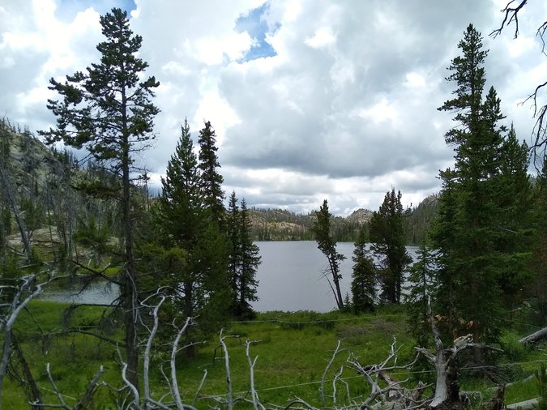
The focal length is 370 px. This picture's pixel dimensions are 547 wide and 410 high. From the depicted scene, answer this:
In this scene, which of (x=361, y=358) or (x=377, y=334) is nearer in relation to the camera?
(x=361, y=358)

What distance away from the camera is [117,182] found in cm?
1103

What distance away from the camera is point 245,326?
2463cm

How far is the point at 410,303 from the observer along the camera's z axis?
441 inches

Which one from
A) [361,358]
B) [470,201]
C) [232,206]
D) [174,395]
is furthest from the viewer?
[232,206]

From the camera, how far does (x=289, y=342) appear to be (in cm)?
2109

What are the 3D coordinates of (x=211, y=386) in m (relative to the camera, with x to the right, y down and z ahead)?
(-2.31, 6.78, 13.89)

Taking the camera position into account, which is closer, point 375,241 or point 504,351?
point 504,351

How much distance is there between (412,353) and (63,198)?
63.3 m

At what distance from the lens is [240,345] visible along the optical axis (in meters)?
21.2

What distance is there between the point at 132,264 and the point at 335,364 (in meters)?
9.95

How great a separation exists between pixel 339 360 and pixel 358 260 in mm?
12411

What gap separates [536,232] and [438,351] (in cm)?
1993

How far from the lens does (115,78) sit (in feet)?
35.6

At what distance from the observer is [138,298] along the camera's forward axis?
38.9ft

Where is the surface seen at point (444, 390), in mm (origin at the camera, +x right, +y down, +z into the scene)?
(1986, 2160, 4186)

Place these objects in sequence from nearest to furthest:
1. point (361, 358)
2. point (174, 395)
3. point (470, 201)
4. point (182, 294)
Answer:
point (174, 395), point (470, 201), point (361, 358), point (182, 294)

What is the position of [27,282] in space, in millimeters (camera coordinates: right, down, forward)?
(-1845, 584, 2882)

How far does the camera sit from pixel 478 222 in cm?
1105

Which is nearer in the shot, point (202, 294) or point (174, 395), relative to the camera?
point (174, 395)

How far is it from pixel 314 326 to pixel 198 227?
1107 cm

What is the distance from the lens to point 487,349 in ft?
34.7

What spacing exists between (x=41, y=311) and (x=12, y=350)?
1215 inches
